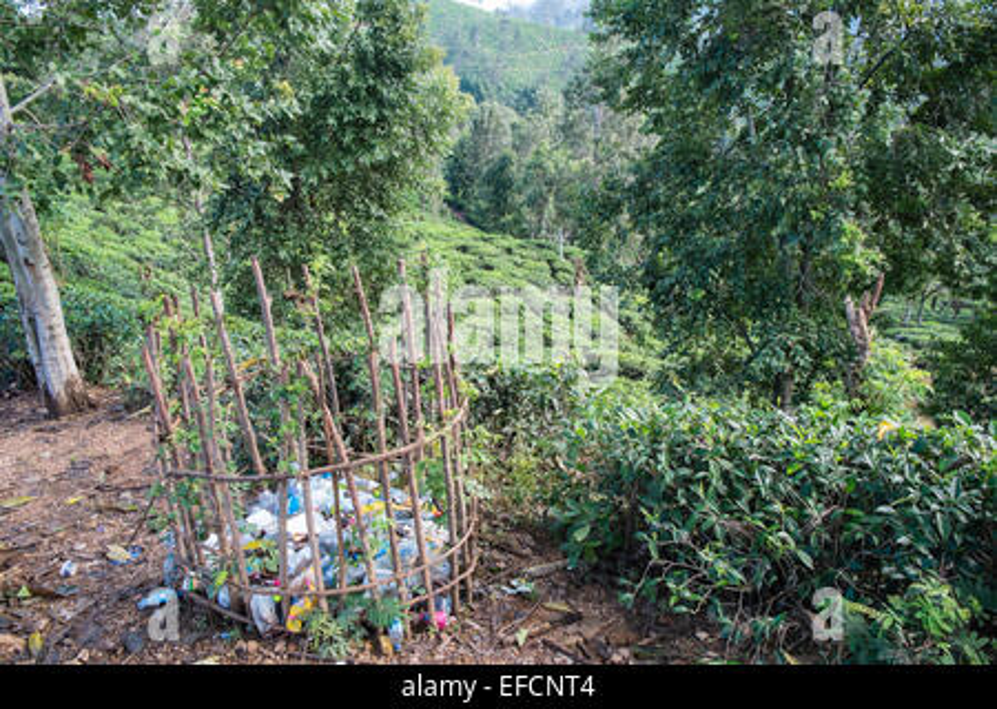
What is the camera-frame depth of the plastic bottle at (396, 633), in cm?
246.3
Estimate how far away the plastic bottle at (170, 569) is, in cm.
276.4
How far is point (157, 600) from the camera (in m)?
2.617
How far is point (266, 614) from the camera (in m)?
2.480
